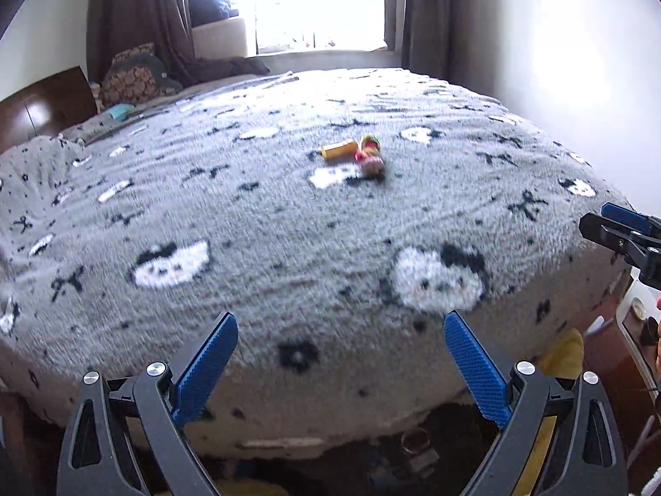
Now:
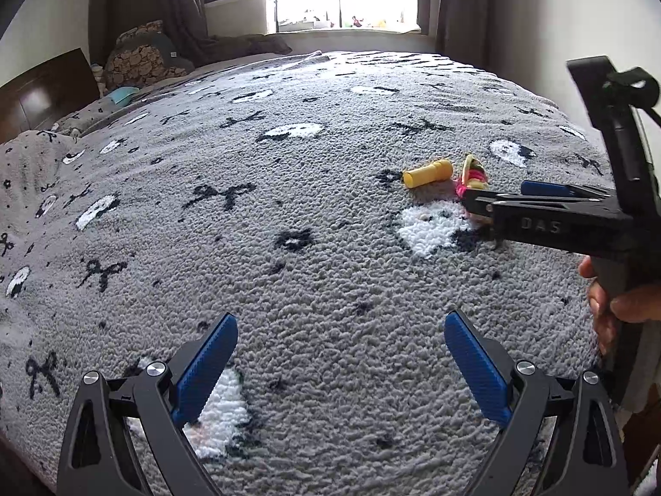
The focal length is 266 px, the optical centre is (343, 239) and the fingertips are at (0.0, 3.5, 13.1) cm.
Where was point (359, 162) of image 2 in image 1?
[297, 148]
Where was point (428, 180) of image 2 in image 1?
[338, 153]
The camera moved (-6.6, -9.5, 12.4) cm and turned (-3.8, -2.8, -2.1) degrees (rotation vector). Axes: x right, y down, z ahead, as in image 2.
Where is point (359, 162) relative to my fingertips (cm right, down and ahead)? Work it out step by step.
Same point in image 1: (297, 148)
Lens distortion: too large to triangulate
Estimated depth ≈ 27.9 cm
Right of the camera ≈ 1.7 cm
Down from the camera ≈ -8.4 cm
Offset = (right, down, depth) − fingertips = (1.7, -8.4, 27.9) − (0.0, 3.5, 13.1) = (1.7, -11.9, 14.8) cm
Between the fingers? no
